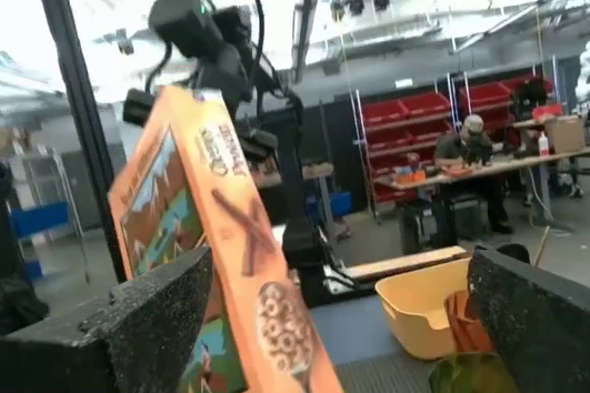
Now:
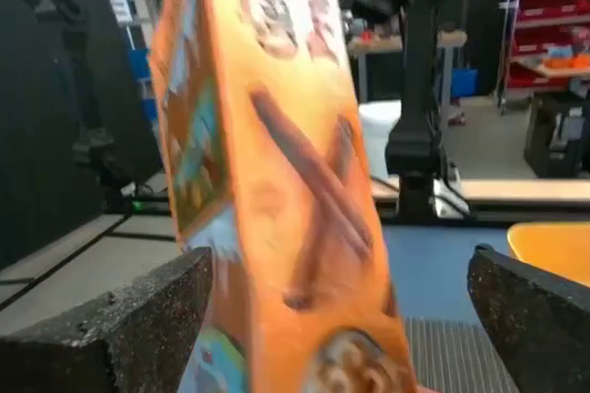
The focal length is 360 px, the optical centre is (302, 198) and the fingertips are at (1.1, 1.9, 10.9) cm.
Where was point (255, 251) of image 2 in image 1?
[226, 261]
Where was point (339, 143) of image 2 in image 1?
[255, 209]
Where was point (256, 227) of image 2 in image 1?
[222, 245]
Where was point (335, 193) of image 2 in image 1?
[257, 231]
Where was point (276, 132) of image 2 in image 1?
[225, 206]
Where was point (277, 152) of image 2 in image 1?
[227, 214]
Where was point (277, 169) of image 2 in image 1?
[228, 221]
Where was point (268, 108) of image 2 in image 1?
[220, 196]
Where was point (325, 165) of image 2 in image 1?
[250, 219]
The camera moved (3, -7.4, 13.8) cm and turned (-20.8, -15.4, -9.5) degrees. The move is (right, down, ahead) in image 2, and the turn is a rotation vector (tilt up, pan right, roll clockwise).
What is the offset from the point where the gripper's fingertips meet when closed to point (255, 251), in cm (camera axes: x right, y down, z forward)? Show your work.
In image 1: (226, 261)
Lens distortion: small
Without the rotation = (226, 261) rotated by (20.8, 15.4, 9.5) degrees = (326, 123)
Disparity in y = 123 − 251 = -128 px
Pixels from centre = 123 − 198 = -75 px
Depth = (focal length × move down − pixels from centre × move ahead) / disparity = (360 × (-7.4) − (-75) × 13.8) / (-128) = (-2664 − (-1035)) / (-128) = -1629 / (-128) = 12.7 cm
Right of the camera = (x − centre x) × depth / focal length = (255 − 302) × 12.7 / 360 = -1.7 cm
Down from the camera = (y − centre y) × depth / focal length = (251 − 198) × 12.7 / 360 = 1.9 cm
From the fingertips = (right, down, depth) − fingertips = (-1.7, 1.9, 12.7) − (1.1, 1.9, 10.9) = (-2.8, 0.0, 1.8) cm
Between the fingers? no
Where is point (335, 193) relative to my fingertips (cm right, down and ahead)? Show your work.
In image 1: (257, 231)
Lens distortion: small
Without the rotation = (257, 231) rotated by (20.8, 15.4, 9.5) degrees = (361, 97)
Disparity in y = 97 − 193 = -96 px
Pixels from centre = 97 − 198 = -101 px
Depth = (focal length × move down − pixels from centre × move ahead) / disparity = (360 × (-7.4) − (-101) × 13.8) / (-96) = (-2664 − (-1393.8)) / (-96) = -1270.2 / (-96) = 13.2 cm
Right of the camera = (x − centre x) × depth / focal length = (335 − 302) × 13.2 / 360 = 1.2 cm
Down from the camera = (y − centre y) × depth / focal length = (193 − 198) × 13.2 / 360 = -0.2 cm
From the fingertips = (right, down, depth) − fingertips = (1.2, -0.2, 13.2) − (1.1, 1.9, 10.9) = (0.1, -2.1, 2.3) cm
Between the fingers? no
